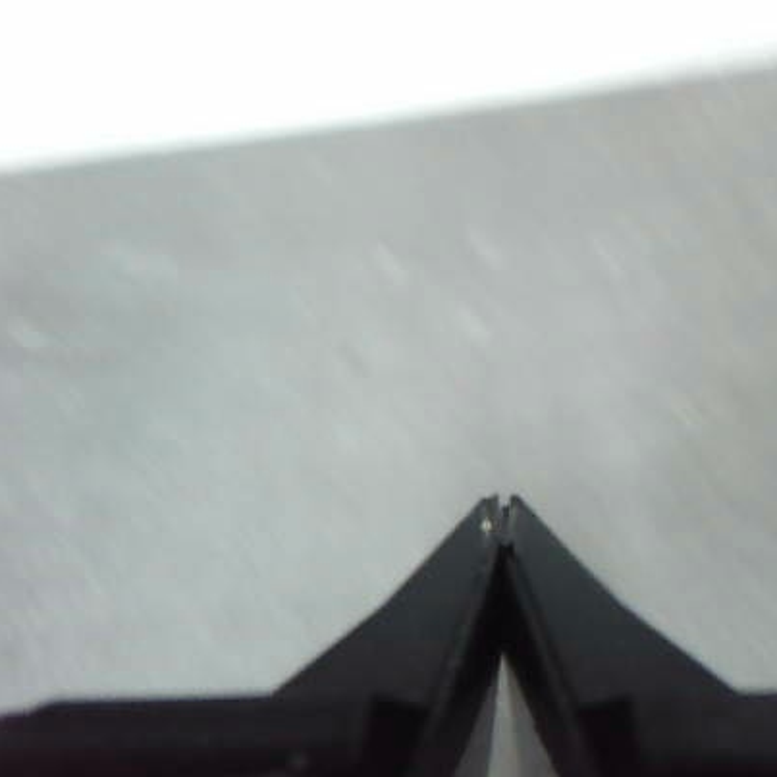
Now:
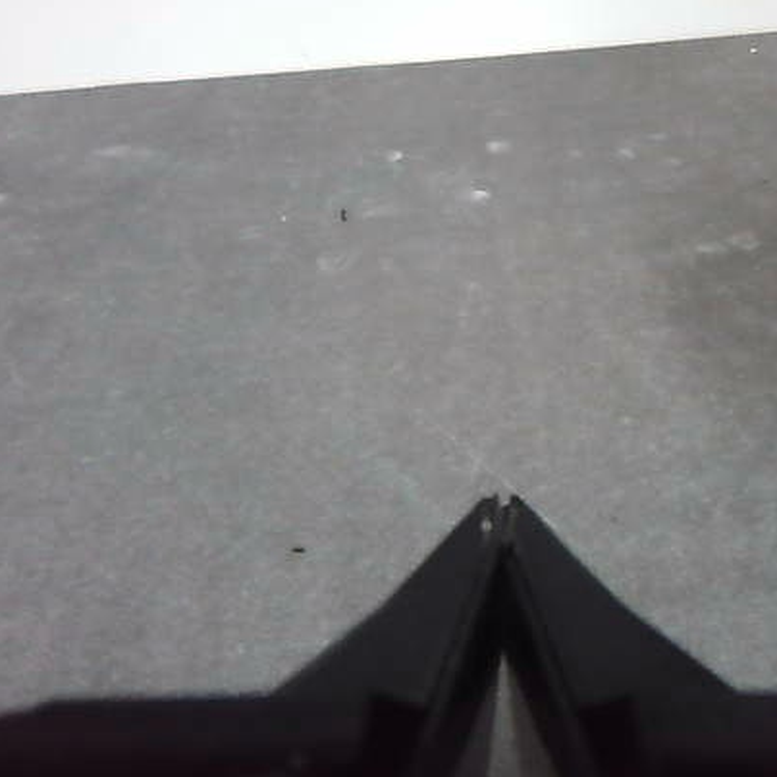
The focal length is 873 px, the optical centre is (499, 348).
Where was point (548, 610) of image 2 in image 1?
on the gripper
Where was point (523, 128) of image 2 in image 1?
[508, 222]
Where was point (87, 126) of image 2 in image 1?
[99, 223]
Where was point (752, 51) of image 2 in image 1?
[729, 95]
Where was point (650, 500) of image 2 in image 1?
hidden
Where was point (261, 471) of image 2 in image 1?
hidden
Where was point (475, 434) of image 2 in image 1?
hidden
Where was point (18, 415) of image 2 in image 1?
[101, 620]
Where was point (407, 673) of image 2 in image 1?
on the gripper
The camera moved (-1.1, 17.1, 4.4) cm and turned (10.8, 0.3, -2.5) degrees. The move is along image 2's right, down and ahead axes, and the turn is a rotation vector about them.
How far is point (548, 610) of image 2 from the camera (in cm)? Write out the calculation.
Match in image 1: it moves with the camera, so can't triangulate
Estimated depth ≈ 9.5 cm
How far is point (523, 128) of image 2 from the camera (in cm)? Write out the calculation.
Match in image 1: (508, 222)
Lens distortion: small
With the camera's turn undone = (508, 222) rotated by (-10.8, -0.3, 2.5) degrees = (505, 388)
Parallax in y = 388 − 128 = 260 px
Pixels from centre = 388 − 348 = 40 px
Depth = (focal length × move down − pixels from centre × move ahead) / parallax = (873 × 17.1 − 40 × 4.4) / 260 = (14928.3 − 176) / 260 = 14752.3 / 260 = 56.7 cm
